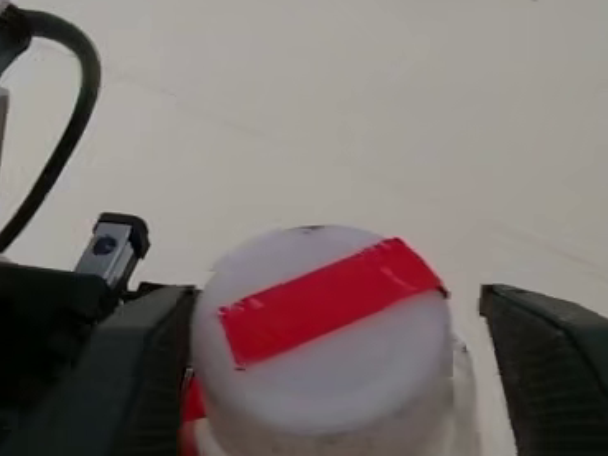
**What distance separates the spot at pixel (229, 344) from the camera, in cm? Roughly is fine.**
9 cm.

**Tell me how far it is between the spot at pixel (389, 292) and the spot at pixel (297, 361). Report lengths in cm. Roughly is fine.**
2 cm.

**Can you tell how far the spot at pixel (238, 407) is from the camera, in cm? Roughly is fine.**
9 cm.

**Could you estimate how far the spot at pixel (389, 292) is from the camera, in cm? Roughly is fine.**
10 cm.

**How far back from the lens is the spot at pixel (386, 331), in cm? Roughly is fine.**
9 cm.

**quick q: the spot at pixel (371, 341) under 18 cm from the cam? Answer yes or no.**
Yes.

